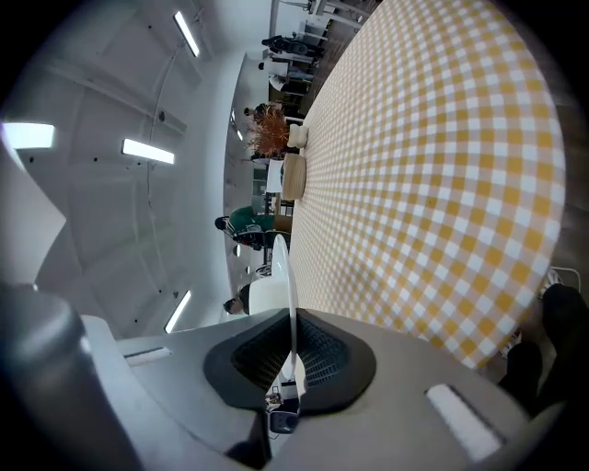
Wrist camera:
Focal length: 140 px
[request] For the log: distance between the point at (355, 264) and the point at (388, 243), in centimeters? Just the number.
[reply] 7.5
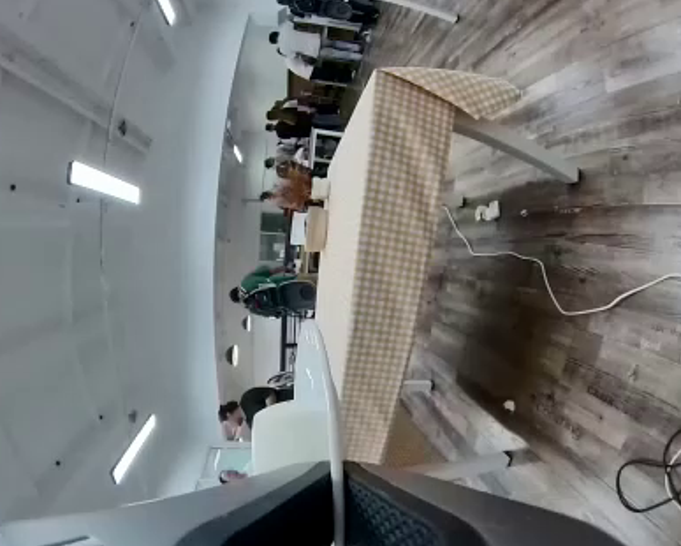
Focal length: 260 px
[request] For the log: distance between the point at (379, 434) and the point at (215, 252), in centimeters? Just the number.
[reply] 416.3
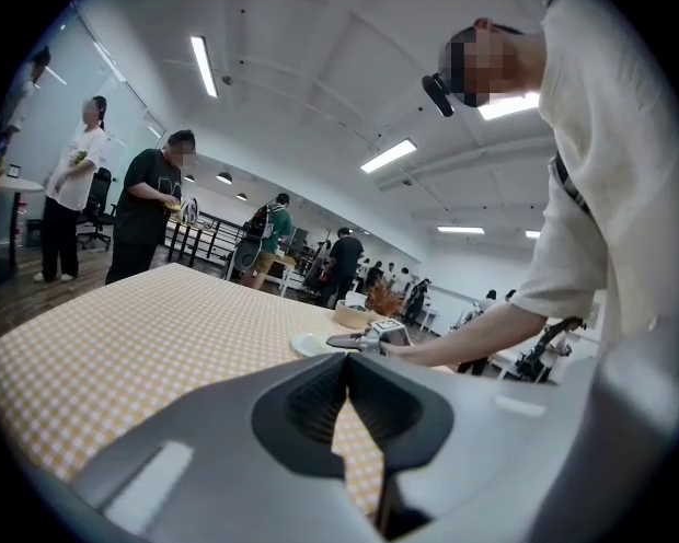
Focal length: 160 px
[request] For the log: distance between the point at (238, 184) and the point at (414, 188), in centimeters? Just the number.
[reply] 462.9
